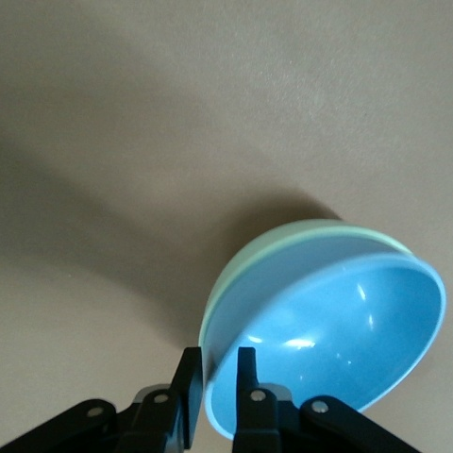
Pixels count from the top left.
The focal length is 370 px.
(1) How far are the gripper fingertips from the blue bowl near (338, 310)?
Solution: The distance from the fingertips to the blue bowl near (338, 310) is 105mm.
